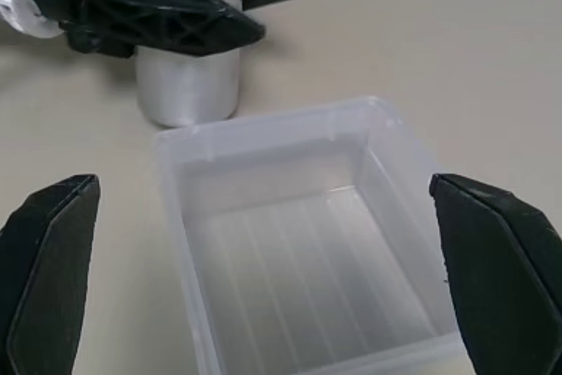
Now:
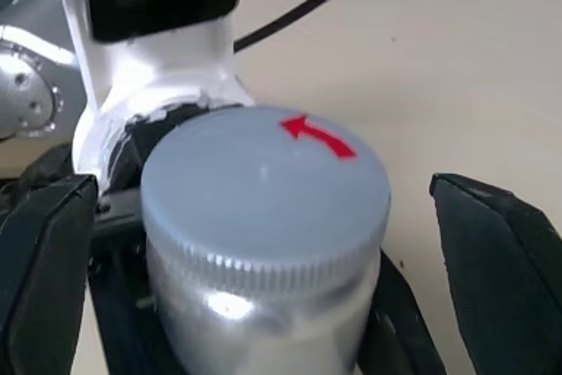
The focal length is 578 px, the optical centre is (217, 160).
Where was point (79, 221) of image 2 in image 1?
on the gripper
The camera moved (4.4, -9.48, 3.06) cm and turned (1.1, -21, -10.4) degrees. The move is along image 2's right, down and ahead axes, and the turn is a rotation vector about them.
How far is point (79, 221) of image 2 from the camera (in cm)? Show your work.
In image 1: it moves with the camera, so can't triangulate
Depth ≈ 11.1 cm
